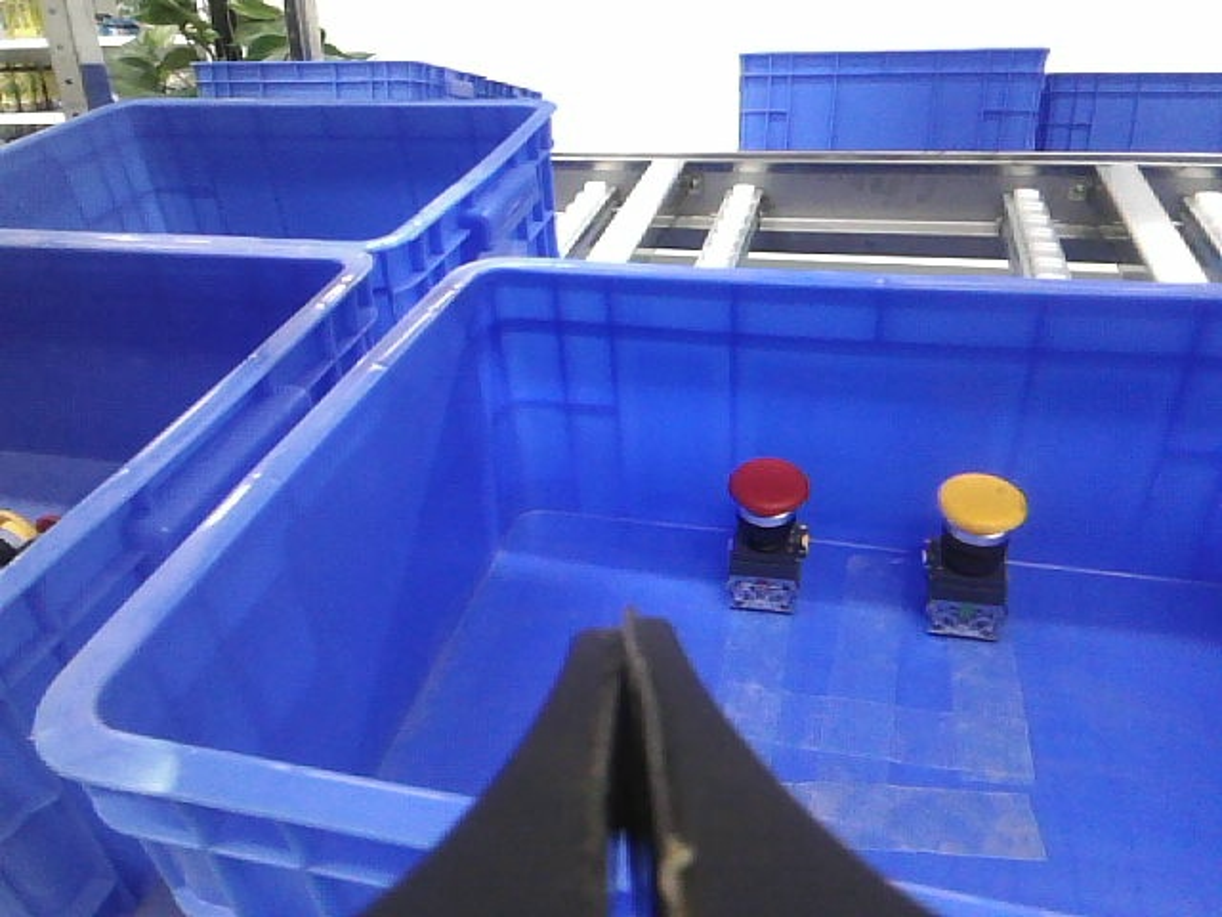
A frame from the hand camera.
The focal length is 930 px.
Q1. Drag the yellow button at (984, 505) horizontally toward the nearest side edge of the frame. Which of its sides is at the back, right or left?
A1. left

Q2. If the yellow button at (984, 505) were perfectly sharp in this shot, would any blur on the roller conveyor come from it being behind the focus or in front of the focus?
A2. behind the focus

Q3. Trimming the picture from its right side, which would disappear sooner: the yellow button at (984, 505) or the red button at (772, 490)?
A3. the yellow button

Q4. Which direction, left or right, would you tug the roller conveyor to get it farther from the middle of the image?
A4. right

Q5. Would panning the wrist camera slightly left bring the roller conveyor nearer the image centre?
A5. no

